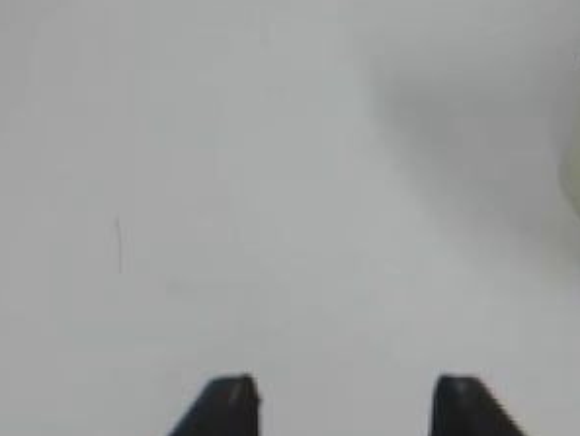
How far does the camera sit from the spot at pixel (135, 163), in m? 0.50 meters
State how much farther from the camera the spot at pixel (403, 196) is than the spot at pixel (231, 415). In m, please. 0.38 meters
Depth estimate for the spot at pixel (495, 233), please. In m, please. 0.47 meters
